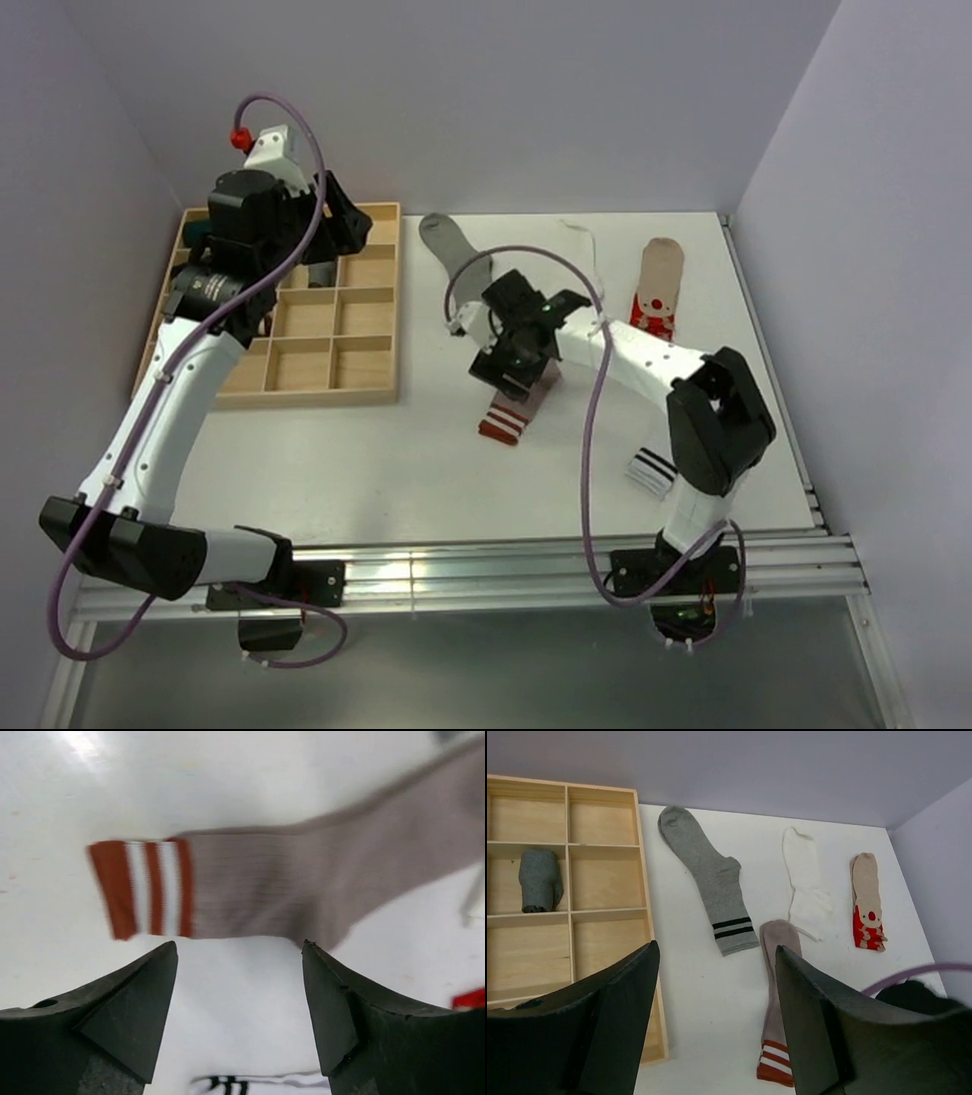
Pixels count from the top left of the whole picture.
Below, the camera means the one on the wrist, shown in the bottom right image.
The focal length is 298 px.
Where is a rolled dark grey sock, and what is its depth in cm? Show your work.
Pixel: (539, 878)
Edges: (539, 849), (543, 911)
Size in pixels = √((543 - 539)² + (911 - 849)²) = 62 px
Actual size ≈ 9.3 cm
Distance = focal length · actual size / size in pixels = 298 · 9.3 / 62 = 44.7 cm
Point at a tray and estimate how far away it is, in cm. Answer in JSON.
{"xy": [646, 921], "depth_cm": 47.1}
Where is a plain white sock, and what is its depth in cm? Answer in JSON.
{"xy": [805, 883], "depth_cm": 64.8}
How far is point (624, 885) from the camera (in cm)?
50.2
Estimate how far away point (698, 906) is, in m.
0.542
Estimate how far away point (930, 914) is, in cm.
77.6
